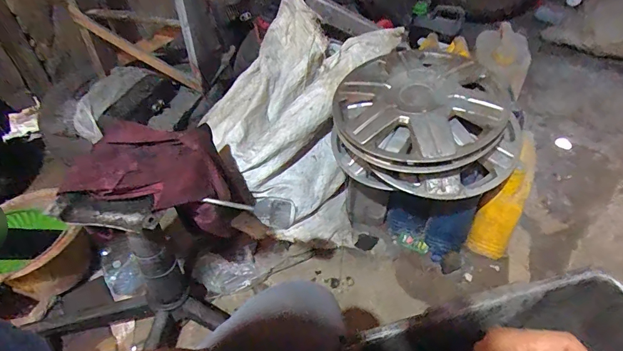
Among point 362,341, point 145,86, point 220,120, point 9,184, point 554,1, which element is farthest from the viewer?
point 554,1

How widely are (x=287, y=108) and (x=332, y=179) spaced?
0.214 m

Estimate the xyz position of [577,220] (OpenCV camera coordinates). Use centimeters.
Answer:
(71.6, 12.0, 101.0)

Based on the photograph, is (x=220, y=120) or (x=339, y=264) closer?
(x=220, y=120)

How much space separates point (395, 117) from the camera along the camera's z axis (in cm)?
72.9

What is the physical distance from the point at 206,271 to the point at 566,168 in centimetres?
109.3

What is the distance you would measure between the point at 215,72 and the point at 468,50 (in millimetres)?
756

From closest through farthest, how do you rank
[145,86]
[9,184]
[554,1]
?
[145,86] < [9,184] < [554,1]

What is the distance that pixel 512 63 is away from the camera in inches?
43.75

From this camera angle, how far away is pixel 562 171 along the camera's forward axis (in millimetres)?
1148

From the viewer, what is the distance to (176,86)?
3.373 ft

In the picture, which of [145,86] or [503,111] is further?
[145,86]

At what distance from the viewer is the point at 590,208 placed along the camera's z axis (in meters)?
1.037

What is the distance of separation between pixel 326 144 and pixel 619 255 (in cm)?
76.8

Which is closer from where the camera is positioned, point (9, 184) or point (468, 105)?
point (468, 105)

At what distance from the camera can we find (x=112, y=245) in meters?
0.918

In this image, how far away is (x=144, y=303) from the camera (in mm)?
782

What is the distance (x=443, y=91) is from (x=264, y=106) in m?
0.395

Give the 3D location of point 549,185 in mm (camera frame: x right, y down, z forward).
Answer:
(697, 28, 1099)

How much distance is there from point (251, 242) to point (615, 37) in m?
1.591

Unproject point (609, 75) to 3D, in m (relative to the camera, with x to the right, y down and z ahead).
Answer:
(1.142, -0.382, 1.438)

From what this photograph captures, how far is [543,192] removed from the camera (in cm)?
108.1

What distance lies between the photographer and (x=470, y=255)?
946 mm
